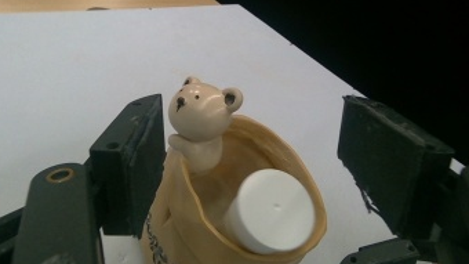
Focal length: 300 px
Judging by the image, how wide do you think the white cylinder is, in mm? 27
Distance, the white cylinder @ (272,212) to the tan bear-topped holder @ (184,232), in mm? 39
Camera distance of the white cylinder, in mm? 98
